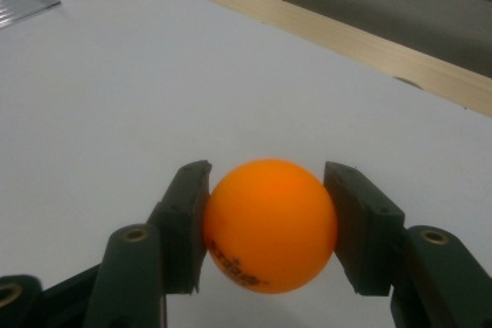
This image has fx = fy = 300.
Seen from the camera, the orange ball lies at a depth of 71 mm.
A grasp on the orange ball requires a jaw opening of about 35 mm.
